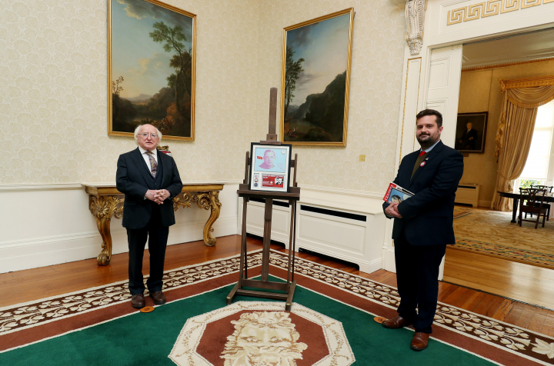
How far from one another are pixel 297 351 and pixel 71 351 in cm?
158

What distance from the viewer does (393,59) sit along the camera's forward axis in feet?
13.8

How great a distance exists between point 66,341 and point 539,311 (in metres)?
4.16

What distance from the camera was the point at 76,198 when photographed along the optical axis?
4043 mm

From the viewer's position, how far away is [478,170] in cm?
1036

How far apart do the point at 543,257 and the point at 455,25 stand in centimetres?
378

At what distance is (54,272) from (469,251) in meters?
5.83

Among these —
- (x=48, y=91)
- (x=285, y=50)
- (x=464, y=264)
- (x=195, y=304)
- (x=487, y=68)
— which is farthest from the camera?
(x=487, y=68)

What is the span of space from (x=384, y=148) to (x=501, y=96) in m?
8.06

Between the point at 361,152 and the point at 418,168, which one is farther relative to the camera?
the point at 361,152

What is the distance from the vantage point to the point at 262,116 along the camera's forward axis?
19.4 feet

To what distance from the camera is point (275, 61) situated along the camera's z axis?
225 inches

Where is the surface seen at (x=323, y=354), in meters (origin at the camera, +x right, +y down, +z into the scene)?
(0.33, 1.22, 2.26)

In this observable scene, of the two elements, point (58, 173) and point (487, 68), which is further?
point (487, 68)

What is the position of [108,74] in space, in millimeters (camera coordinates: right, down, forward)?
(-2200, -1424, 4148)

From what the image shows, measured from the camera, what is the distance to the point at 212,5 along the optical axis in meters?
5.20

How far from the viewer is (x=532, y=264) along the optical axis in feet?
15.0

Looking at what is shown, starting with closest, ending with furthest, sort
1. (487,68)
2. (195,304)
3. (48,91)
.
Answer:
(195,304) < (48,91) < (487,68)

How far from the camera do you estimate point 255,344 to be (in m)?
2.35

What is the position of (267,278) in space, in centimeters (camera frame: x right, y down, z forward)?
(-10, 99, 327)

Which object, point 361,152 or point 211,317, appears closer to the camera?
point 211,317

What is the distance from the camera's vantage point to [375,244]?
4109mm

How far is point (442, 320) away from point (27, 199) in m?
4.61
